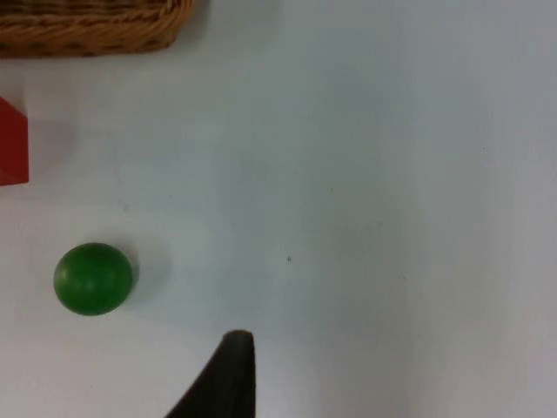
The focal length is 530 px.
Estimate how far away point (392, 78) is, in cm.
37.8
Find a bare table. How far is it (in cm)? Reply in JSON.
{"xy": [392, 219], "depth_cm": 35.6}
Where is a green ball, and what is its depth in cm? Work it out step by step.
Position in the image: (92, 277)
Opposite edges: (74, 247), (112, 309)
Apparent size = √((112 - 74)² + (309 - 247)²) = 73 px
Real size ≈ 4.4 cm
Depth = focal length · real size / apparent size = 530 · 4.4 / 73 = 31.9 cm
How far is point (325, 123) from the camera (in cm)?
37.1
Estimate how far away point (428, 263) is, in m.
0.350
